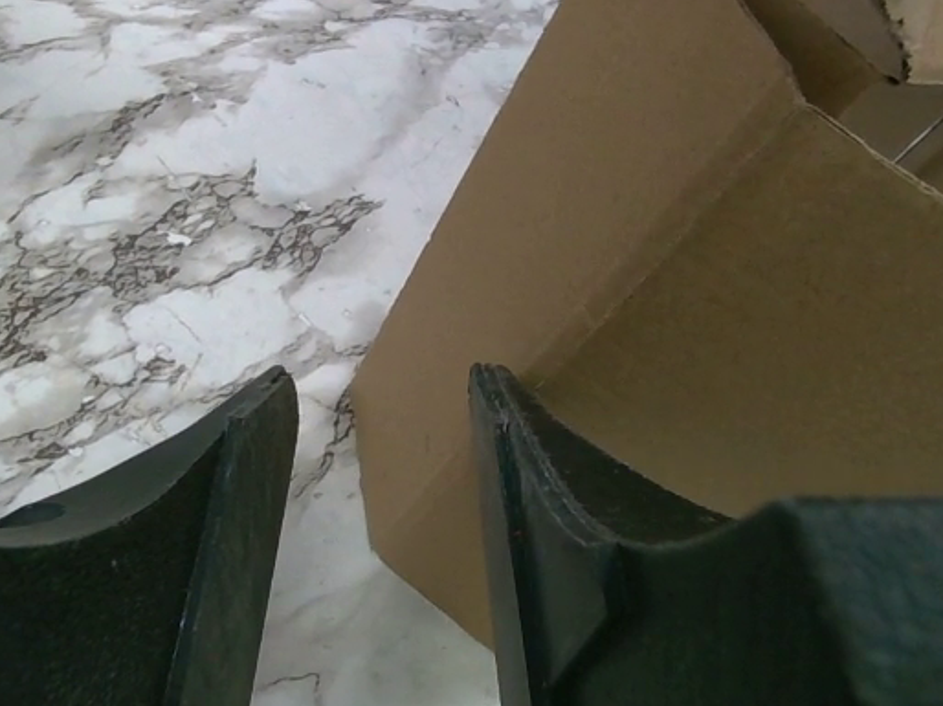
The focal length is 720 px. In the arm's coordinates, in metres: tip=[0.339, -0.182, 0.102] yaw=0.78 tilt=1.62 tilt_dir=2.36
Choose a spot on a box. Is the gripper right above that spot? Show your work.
Box: at (687, 237)
Going straight down, the gripper lands at: (296, 553)
Offset right in the image ≈ 0.033 m
Offset up in the image ≈ -0.007 m (measured in the arm's xy plane; from this camera angle, the point appears above the landing spot)
Image right, in the arm's axes = (cos(yaw), sin(yaw)) = (cos(0.78), sin(0.78)) = (0.711, 0.703)
Image up, in the arm's axes = (-sin(yaw), cos(yaw)) = (-0.703, 0.711)
Move = offset right × image right + offset up × image up = 0.033 × (0.711, 0.703) + (-0.007) × (-0.703, 0.711) = (0.028, 0.018) m
Goal = tip + move = (0.339, -0.182) + (0.028, 0.018) = (0.367, -0.164) m
Distance to move = √(0.028² + 0.018²) = 0.033 m
Lined up (within 0.02 m)? 0.033 ≥ 0.02, so no
